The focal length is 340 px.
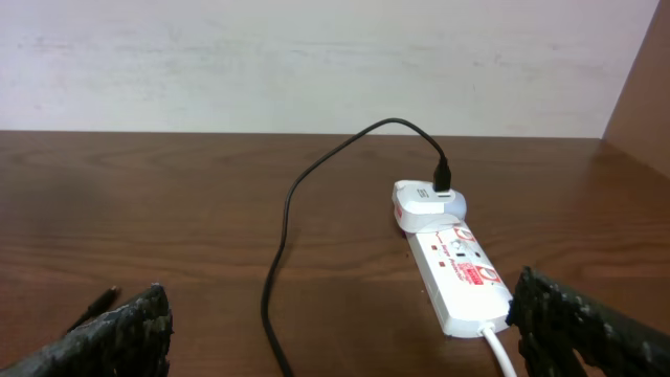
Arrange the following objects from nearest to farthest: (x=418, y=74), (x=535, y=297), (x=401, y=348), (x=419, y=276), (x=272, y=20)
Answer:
(x=535, y=297) → (x=401, y=348) → (x=419, y=276) → (x=272, y=20) → (x=418, y=74)

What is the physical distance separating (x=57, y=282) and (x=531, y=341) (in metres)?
0.382

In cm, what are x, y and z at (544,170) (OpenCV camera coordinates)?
(33.0, -2.6, 52.3)

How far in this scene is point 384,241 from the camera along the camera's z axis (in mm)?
371

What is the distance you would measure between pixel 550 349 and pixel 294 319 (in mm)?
237

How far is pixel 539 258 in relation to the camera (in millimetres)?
354

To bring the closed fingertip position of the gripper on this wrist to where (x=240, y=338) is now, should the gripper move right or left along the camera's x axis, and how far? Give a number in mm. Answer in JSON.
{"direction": "left", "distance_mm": 72}

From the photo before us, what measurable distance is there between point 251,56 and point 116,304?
0.406 metres

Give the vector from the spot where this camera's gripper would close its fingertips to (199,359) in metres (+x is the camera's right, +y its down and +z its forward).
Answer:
(-0.098, 0.094, 0.156)

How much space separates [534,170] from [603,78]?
0.773 ft

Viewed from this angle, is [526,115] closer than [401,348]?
No

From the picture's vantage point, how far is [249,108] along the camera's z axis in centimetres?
59.1

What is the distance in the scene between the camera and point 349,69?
562mm

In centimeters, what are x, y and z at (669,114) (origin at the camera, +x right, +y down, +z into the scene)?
(51.4, -10.9, 51.3)

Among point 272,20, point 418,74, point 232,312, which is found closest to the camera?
point 232,312

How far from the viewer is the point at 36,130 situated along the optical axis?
1.962ft

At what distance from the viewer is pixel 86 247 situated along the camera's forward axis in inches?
13.76

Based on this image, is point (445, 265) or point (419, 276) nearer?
point (445, 265)

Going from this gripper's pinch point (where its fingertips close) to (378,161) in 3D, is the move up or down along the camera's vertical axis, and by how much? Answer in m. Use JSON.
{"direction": "up", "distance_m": 0.074}

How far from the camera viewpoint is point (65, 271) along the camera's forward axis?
32.1cm

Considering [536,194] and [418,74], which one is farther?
[418,74]

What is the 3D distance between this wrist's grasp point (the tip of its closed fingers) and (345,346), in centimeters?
19.1

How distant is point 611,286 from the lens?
0.324 m

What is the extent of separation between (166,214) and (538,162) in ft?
1.812

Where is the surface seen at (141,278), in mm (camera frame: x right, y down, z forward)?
(-178, 86, 316)

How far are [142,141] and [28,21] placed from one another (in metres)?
0.229

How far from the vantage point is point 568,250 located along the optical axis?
1.197ft
